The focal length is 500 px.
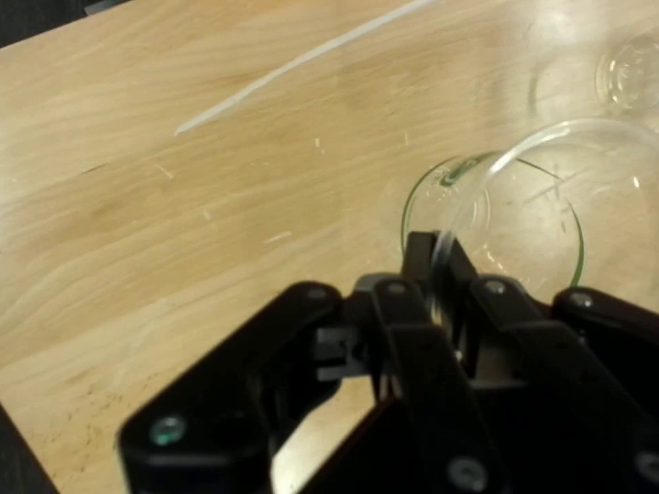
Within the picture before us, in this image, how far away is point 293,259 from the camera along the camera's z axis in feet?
1.035

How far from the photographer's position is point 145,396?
31.0 cm

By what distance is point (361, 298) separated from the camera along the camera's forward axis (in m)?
0.121

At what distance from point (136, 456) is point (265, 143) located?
0.264 meters

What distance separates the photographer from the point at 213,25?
316mm

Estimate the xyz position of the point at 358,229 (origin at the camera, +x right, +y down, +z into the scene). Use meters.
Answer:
(0.019, -0.011, 0.319)

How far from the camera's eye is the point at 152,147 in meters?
0.316

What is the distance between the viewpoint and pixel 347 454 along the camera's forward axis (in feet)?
0.262

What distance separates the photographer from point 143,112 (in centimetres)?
31.4

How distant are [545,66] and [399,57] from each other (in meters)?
0.098

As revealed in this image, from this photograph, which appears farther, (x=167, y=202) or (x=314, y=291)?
(x=167, y=202)

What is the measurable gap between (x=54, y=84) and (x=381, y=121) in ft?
0.652

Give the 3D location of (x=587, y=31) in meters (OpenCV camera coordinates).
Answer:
(0.170, -0.143, 0.327)

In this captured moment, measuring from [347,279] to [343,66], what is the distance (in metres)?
0.135

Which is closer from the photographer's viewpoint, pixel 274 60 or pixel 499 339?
pixel 499 339

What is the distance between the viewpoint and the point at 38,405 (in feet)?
1.008

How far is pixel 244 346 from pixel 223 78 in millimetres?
254

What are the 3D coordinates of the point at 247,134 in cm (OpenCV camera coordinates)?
(-5.2, -7.1, 32.1)

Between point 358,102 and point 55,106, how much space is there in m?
0.183

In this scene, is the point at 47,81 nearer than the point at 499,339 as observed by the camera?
No

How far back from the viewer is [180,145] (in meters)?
0.317
